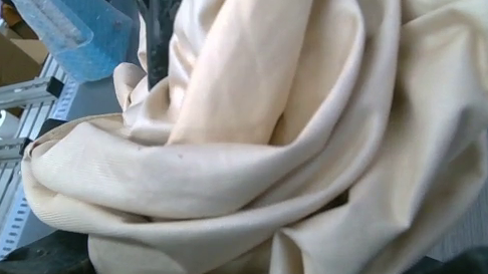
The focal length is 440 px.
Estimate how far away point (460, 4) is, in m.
0.07
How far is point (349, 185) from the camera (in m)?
0.07
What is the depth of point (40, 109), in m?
0.75
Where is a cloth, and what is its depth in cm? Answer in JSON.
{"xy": [277, 177], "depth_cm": 6.4}
